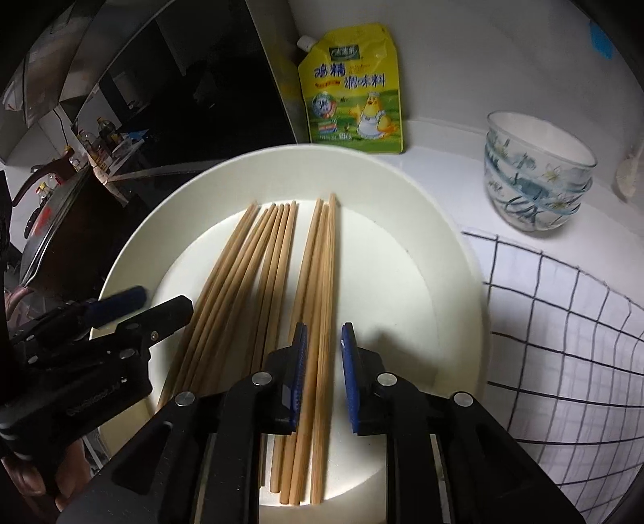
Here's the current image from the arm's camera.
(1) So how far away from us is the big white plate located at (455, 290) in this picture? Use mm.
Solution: 124
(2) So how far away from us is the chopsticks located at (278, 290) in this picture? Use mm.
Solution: 186
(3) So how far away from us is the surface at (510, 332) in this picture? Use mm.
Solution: 152
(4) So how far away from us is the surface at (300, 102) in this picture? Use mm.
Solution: 262
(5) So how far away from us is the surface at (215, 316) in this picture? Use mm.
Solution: 187
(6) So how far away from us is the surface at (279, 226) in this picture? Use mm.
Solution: 216
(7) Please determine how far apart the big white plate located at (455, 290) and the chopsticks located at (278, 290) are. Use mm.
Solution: 124
